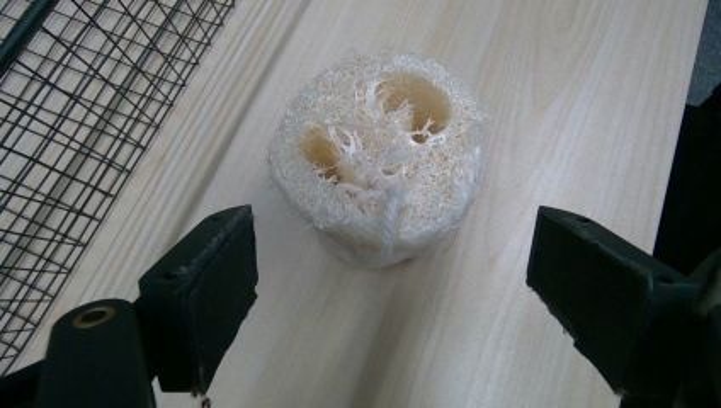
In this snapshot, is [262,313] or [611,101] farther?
[611,101]

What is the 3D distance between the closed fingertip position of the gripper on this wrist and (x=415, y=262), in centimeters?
6.3

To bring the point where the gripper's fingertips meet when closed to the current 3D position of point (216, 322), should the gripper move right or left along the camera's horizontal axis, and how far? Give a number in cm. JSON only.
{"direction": "left", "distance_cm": 3.9}

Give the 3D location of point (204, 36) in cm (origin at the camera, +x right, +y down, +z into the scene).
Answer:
(-8.1, -8.8, 19.2)

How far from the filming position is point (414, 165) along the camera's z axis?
0.315ft

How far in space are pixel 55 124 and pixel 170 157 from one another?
0.065m

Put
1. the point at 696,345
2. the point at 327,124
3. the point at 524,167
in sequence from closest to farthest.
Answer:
the point at 696,345 → the point at 327,124 → the point at 524,167

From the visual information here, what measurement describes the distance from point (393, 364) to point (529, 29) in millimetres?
188

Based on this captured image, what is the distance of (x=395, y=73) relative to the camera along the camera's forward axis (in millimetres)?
111

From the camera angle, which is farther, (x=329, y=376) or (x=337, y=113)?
(x=329, y=376)

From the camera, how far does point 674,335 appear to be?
0.208 feet

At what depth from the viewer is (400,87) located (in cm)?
11.1

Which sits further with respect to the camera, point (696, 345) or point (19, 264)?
point (19, 264)

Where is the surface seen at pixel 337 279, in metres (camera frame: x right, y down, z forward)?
(-0.010, 0.035, 0.169)

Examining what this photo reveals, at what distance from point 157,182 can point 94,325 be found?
0.137 metres

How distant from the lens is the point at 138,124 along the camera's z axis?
0.620ft

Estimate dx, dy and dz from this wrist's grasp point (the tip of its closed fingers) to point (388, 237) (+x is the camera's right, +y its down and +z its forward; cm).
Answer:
(-0.4, 0.1, -2.5)

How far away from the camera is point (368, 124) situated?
0.104 metres

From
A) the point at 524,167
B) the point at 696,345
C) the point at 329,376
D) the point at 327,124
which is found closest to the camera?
the point at 696,345

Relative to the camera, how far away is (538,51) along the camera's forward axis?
0.197m

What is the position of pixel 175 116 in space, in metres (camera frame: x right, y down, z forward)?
(-0.095, -0.045, 0.190)

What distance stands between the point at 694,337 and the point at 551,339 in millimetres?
109

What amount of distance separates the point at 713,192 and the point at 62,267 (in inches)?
16.33

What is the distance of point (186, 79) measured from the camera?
19.4cm

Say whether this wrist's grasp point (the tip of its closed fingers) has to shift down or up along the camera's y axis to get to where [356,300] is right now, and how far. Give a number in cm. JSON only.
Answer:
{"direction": "down", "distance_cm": 3.7}

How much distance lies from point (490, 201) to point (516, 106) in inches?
2.12

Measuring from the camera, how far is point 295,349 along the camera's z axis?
0.161 m
